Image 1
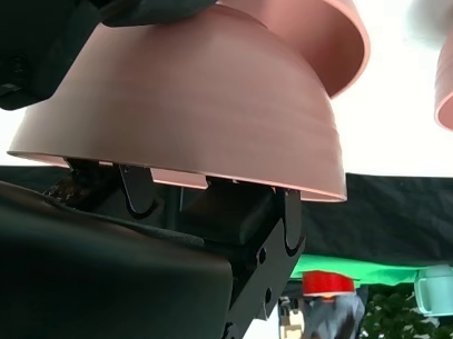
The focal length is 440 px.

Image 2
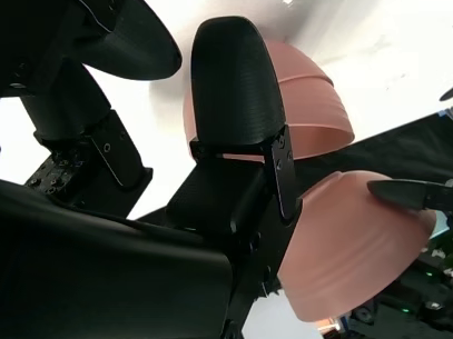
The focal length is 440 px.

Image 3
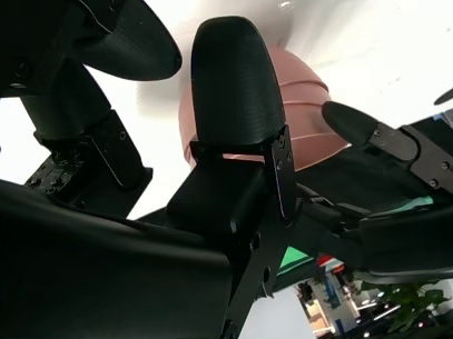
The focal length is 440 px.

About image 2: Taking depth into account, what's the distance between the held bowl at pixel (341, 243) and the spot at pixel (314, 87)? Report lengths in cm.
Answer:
11.2
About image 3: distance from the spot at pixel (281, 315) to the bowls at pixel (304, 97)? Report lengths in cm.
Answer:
196.0
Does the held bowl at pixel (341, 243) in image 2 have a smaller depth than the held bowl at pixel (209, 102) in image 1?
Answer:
no
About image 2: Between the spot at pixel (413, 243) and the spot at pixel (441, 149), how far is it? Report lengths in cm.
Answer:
81.1
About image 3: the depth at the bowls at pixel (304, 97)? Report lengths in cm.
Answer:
31.2
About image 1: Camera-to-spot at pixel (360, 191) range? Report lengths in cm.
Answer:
78.2
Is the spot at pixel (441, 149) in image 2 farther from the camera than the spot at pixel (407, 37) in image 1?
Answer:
yes
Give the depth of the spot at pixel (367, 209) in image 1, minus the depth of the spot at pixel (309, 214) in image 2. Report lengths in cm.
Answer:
47.1
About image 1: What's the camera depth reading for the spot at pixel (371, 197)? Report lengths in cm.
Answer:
78.3
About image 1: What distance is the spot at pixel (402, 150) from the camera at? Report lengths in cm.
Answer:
51.3
